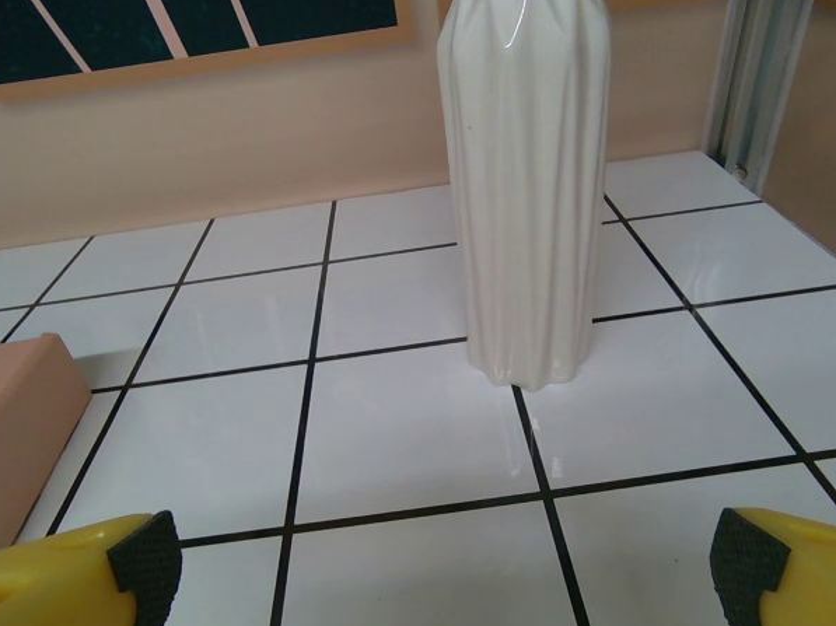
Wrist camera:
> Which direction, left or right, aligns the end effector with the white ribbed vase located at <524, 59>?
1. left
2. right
2
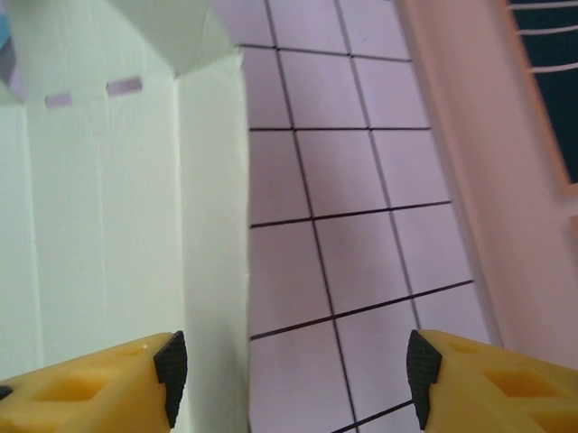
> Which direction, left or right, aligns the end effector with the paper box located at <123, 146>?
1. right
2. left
2
